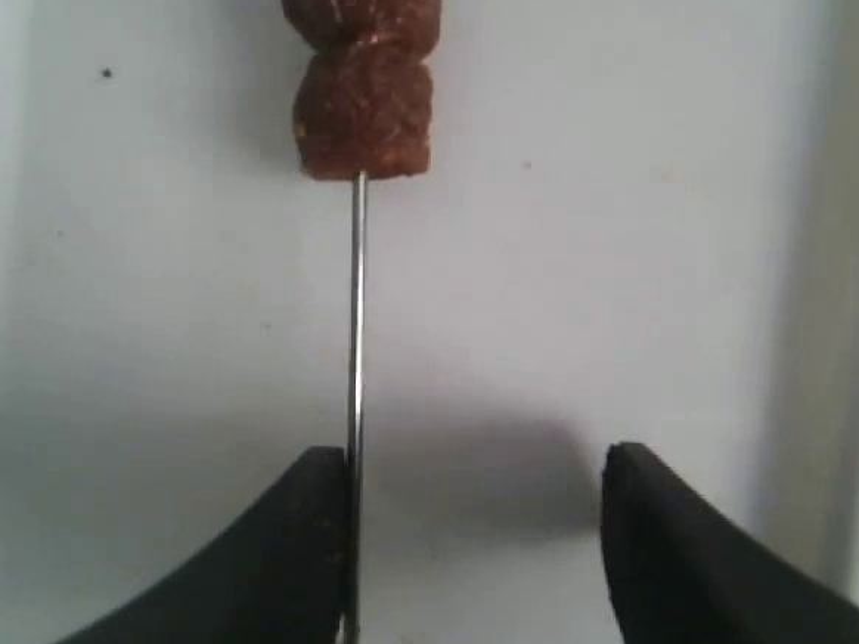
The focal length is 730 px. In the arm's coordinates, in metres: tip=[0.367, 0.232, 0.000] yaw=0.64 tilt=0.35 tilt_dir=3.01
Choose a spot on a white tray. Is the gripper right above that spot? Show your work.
White tray: at (664, 242)
Where the gripper would land: (496, 473)
Gap right in the picture ≈ 0.027 m
Gap up in the picture ≈ 0.043 m
Picture right, in the arm's axes = (cos(yaw), sin(yaw)) = (cos(0.64), sin(0.64)) = (0.802, 0.597)
Picture up, in the arm's axes = (-sin(yaw), cos(yaw)) = (-0.597, 0.802)
Move = gap right * picture right + gap up * picture up = 0.027 * (0.802, 0.597) + 0.043 * (-0.597, 0.802) = (-0.004, 0.051) m
Target = tip + move = (0.367, 0.232) + (-0.004, 0.051) = (0.363, 0.283) m
Distance to move = sqrt((-0.004)^2 + 0.051^2) = 0.051 m
Lined up (within 0.02 m)? 0.051 >= 0.02, so no
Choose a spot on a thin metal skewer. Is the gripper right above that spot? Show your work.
Thin metal skewer: at (352, 539)
Where the gripper would land: (496, 473)
Gap right in the picture ≈ -0.020 m
Gap up in the picture ≈ -0.005 m
Picture right, in the arm's axes = (cos(yaw), sin(yaw)) = (cos(0.64), sin(0.64)) = (0.802, 0.597)
Picture up, in the arm's axes = (-sin(yaw), cos(yaw)) = (-0.597, 0.802)
Move = gap right * picture right + gap up * picture up = -0.020 * (0.802, 0.597) + (-0.005) * (-0.597, 0.802) = (-0.013, -0.016) m
Target = tip + move = (0.367, 0.232) + (-0.013, -0.016) = (0.354, 0.216) m
Distance to move = sqrt((-0.013)^2 + (-0.016)^2) = 0.021 m
Lined up (within 0.02 m)? 0.021 >= 0.02, so no
